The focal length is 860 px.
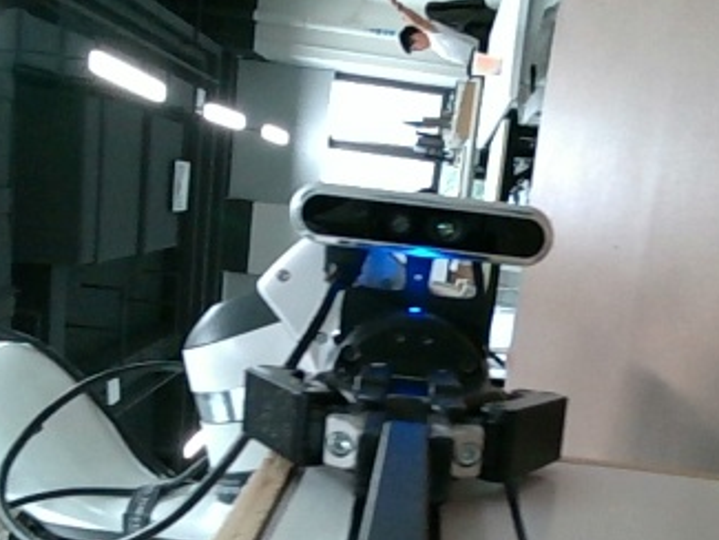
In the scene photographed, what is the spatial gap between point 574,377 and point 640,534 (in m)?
0.55

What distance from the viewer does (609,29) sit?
88.4 centimetres

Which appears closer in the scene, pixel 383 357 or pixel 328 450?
pixel 328 450

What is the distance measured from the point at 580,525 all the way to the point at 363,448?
7.6 cm

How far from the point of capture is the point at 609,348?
67.2cm

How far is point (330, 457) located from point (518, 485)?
0.237 feet

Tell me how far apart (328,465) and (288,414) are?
23mm

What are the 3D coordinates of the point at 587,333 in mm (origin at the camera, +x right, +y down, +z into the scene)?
(211, 58, 775)

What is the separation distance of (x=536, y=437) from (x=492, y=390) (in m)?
0.03

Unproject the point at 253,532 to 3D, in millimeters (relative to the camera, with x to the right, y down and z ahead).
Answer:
(-31, 76, 246)

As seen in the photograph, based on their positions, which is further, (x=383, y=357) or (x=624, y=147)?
(x=624, y=147)

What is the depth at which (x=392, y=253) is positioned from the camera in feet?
1.17

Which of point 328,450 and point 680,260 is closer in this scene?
point 328,450

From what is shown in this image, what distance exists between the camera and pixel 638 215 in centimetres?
64.2

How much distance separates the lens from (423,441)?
24.5cm

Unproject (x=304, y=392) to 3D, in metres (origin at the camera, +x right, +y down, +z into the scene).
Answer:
(-0.018, 0.042, 0.294)

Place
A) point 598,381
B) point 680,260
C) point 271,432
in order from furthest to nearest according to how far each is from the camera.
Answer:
point 598,381 → point 680,260 → point 271,432

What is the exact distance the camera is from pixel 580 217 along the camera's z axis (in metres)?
0.89

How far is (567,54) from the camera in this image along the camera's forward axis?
3.898 feet

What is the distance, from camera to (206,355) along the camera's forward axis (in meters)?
0.51

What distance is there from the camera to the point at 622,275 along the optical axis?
0.66m

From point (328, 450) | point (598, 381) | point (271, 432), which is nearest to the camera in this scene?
point (328, 450)

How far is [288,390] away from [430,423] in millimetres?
51
